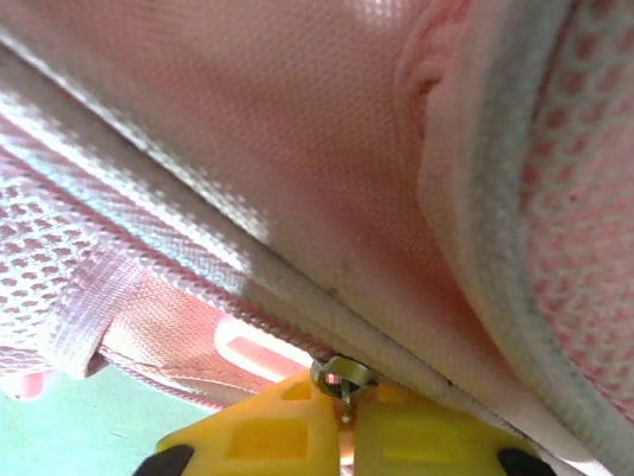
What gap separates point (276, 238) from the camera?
0.068 meters

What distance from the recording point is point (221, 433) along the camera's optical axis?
2.71 inches

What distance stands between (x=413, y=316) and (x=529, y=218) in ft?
0.078

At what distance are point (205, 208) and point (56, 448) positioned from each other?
0.135 m

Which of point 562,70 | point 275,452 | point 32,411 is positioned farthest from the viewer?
point 32,411

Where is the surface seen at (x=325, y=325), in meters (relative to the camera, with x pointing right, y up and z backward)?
(0.001, -0.013, -0.071)

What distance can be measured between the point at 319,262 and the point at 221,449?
1.15 inches

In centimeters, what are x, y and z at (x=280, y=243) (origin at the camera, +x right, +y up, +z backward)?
(-0.5, -0.1, -6.8)

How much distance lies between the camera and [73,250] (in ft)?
0.290

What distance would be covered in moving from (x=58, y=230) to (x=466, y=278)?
2.79 inches

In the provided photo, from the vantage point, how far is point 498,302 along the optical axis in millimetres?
64

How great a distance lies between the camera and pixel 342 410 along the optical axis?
0.076 meters

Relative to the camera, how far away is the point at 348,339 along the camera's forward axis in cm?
7.2

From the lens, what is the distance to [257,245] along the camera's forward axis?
0.068 metres

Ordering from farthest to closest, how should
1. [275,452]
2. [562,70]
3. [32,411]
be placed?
[32,411], [275,452], [562,70]

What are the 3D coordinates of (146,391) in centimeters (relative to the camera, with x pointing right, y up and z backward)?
(-5.3, -4.8, -14.9)

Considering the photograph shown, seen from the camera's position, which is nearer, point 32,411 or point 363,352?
point 363,352

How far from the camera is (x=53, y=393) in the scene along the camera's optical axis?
0.152m

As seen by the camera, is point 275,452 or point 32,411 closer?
point 275,452

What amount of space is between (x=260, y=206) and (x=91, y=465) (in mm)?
137

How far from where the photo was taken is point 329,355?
76 mm

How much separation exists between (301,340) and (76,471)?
13.0cm

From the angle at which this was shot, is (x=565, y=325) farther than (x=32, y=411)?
No
